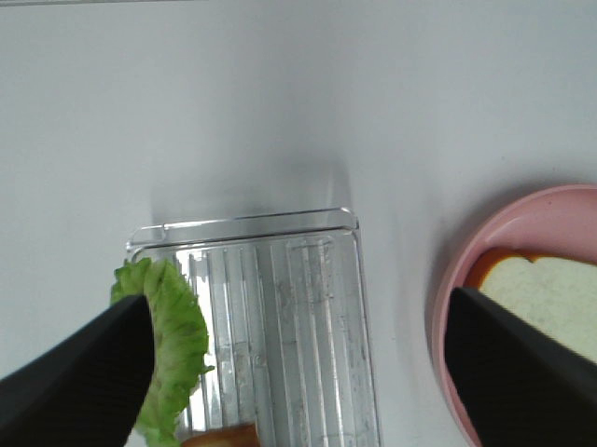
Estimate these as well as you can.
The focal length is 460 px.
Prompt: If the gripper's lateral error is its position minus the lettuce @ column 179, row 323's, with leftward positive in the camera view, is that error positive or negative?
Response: Negative

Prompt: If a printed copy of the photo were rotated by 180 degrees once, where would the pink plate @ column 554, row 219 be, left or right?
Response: Left

